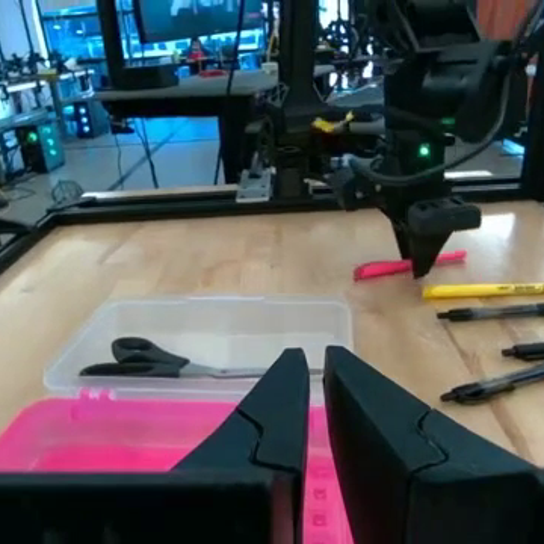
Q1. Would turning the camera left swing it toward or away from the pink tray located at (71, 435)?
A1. Toward.

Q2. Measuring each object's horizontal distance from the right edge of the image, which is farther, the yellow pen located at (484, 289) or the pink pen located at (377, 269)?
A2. The pink pen.

